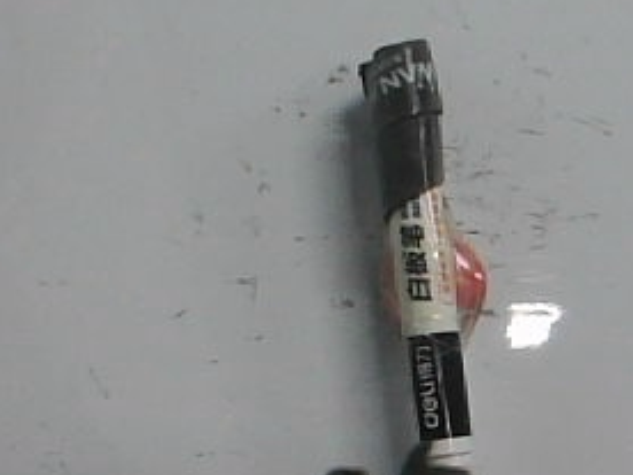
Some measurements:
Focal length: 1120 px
The black marker seen at 427,253 appears at a camera distance of 291mm.
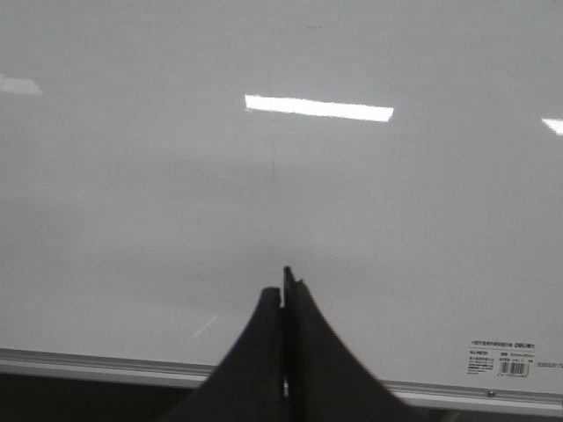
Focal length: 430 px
The small printed sticker seen at 510,362 appears at a camera distance of 324mm.
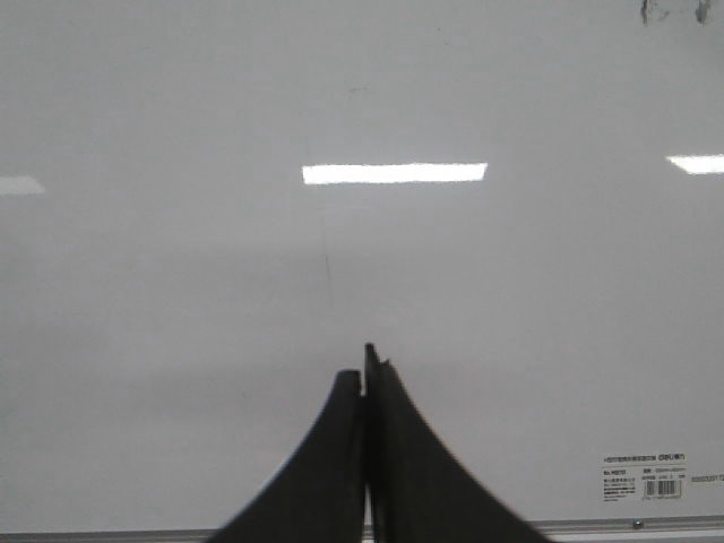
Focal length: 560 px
The point at 704,214 appears at a camera distance of 311mm.
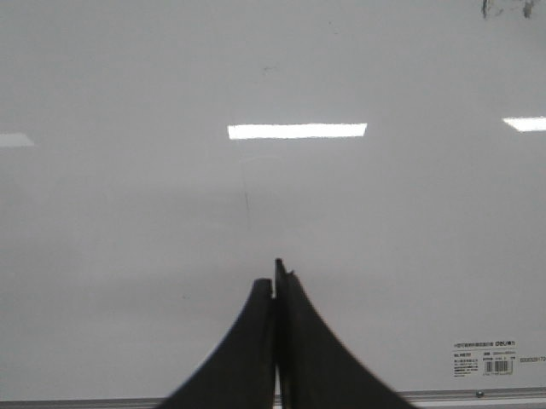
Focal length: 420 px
The printed label seen at 495,358 appears at a camera distance of 325mm.
